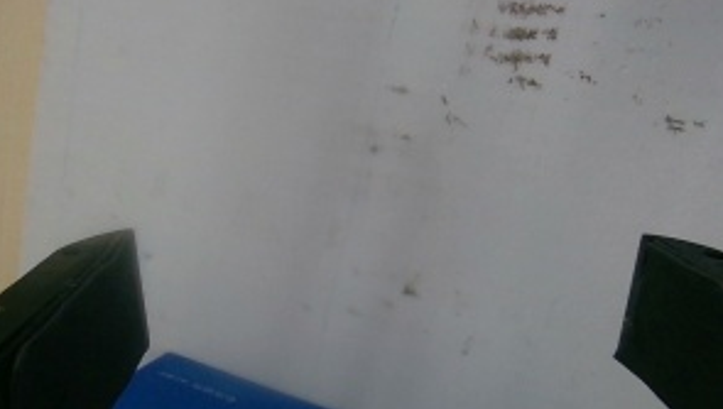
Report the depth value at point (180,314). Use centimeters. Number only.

30.8

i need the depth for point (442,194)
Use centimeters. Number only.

27.2

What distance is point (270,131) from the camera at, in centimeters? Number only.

28.6

